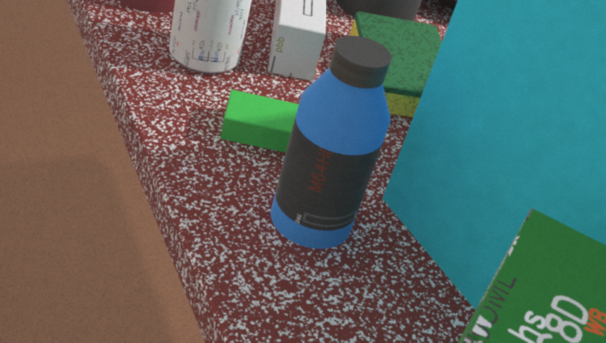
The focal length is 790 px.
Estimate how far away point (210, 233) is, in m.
0.452
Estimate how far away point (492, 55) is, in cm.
40.6
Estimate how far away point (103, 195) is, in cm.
164.2
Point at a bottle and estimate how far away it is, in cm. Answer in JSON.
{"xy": [334, 146], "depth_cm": 41.4}
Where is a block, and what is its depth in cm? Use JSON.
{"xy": [259, 121], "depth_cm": 51.4}
